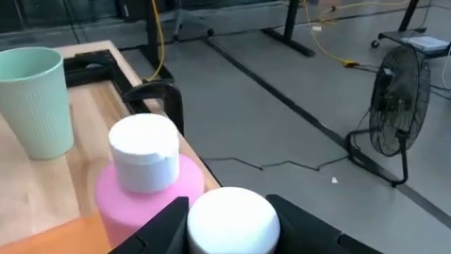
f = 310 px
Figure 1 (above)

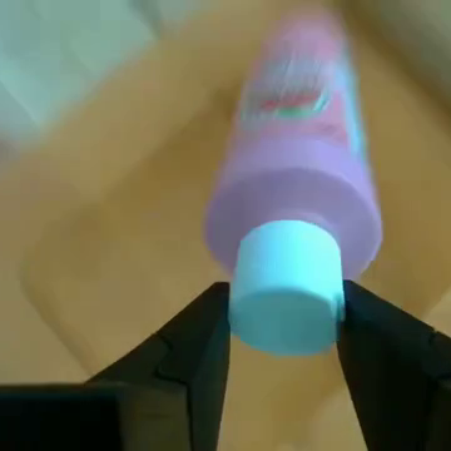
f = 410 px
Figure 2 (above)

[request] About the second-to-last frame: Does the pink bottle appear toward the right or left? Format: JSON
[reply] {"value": "left"}
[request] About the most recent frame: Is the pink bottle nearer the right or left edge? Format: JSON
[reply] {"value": "right"}
